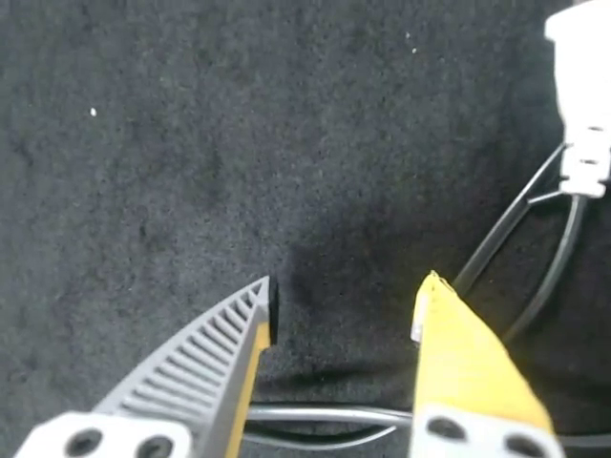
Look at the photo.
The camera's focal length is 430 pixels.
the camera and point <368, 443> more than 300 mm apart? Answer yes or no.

No.

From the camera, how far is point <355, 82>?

The camera is 118 mm from point <355, 82>.

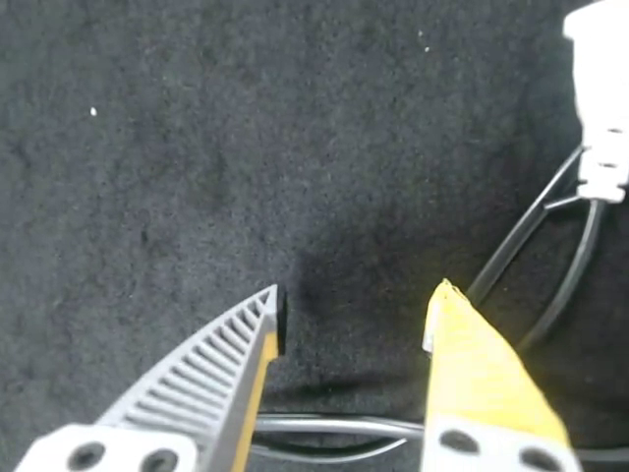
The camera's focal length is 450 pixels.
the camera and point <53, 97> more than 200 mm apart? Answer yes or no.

No.

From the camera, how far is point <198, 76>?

The camera is 125 mm from point <198, 76>.

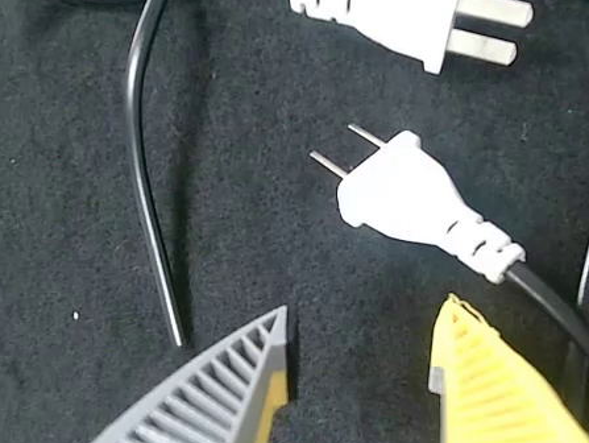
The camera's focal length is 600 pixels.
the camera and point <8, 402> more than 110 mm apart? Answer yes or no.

Yes.

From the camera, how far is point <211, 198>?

The camera is 168 mm from point <211, 198>.

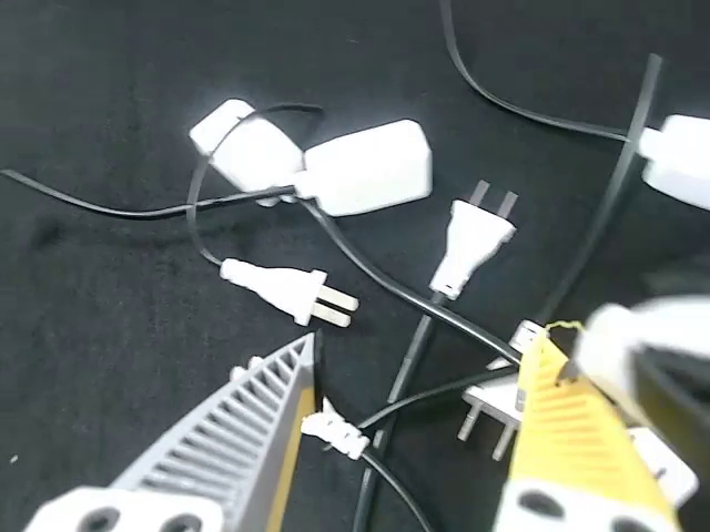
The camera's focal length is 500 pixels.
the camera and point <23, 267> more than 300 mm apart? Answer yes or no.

No.

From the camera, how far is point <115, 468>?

The camera is 192 mm from point <115, 468>.

